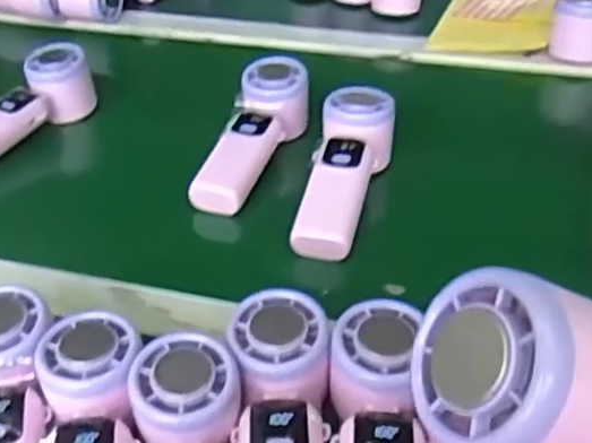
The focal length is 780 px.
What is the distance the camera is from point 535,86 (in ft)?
2.715

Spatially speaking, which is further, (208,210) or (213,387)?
(208,210)

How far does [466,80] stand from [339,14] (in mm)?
197

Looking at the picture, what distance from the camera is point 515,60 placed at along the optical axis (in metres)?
0.805

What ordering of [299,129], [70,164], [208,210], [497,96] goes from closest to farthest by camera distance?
[208,210], [299,129], [70,164], [497,96]

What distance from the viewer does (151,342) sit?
411mm

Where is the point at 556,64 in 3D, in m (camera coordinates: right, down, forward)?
(0.260, -0.157, 0.797)

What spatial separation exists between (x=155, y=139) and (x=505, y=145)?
0.665 metres

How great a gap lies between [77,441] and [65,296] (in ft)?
0.523

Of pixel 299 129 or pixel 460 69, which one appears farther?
pixel 460 69

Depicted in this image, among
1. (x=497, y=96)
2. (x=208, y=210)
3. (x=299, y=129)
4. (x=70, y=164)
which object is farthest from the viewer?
(x=497, y=96)

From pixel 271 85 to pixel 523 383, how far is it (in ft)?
1.598

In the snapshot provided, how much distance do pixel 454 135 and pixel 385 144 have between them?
0.905 ft

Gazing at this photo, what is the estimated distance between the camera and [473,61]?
820 mm

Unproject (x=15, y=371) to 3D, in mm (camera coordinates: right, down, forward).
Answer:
(-151, 81, 416)

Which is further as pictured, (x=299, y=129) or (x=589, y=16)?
(x=589, y=16)

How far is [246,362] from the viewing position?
40.9 centimetres

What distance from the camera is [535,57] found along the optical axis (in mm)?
798

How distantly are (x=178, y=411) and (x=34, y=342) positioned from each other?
0.095m

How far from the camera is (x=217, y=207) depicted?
1.949ft

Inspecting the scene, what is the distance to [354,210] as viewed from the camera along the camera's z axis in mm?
567

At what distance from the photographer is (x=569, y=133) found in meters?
0.827

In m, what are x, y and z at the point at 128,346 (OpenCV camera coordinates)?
(-0.090, 0.067, 0.416)
